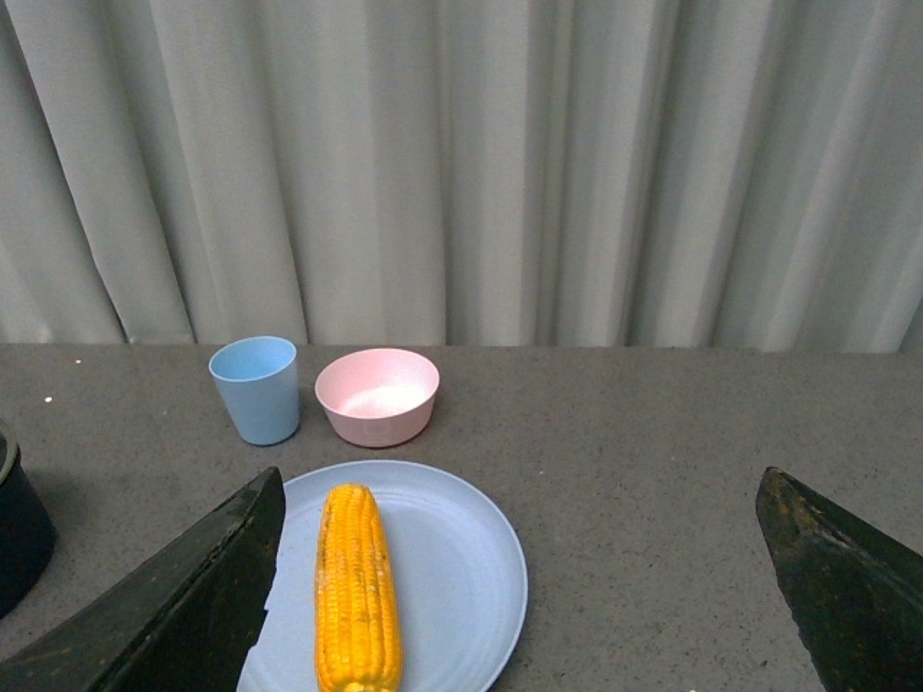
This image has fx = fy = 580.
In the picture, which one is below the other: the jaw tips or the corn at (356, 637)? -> The corn at (356, 637)
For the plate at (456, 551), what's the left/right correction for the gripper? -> 13 mm to the left
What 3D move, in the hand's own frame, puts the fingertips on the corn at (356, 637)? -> 67 mm to the left, 230 mm down and 121 mm forward
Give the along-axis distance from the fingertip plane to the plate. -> 219 mm
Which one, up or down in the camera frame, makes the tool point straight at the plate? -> Down
